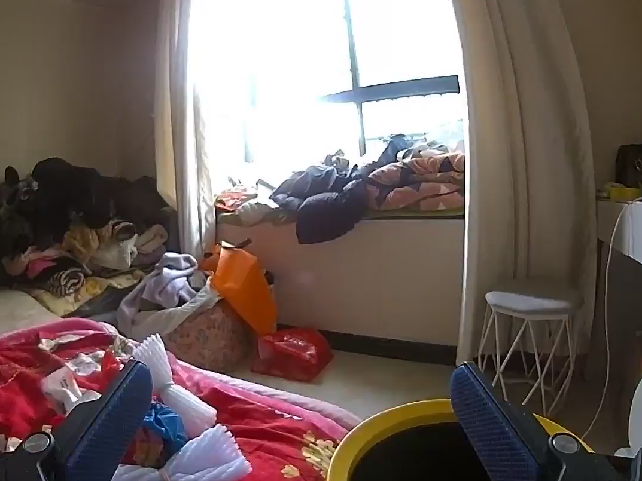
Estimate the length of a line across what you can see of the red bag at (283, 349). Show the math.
Actual size ≈ 35.2 cm
Edges: (257, 345), (331, 359)
Apparent size = √((331 − 257)² + (359 − 345)²) = 75 px
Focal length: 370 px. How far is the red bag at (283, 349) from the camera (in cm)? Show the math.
Depth = focal length × actual size / apparent size = 370 × 35.2 / 75 = 173.7 cm
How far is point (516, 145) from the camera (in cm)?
112.7
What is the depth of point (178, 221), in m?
2.047
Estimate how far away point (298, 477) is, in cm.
32.2
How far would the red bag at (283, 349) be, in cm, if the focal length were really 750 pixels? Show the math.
Depth = focal length × actual size / apparent size = 750 × 35.2 / 75 = 352.0 cm
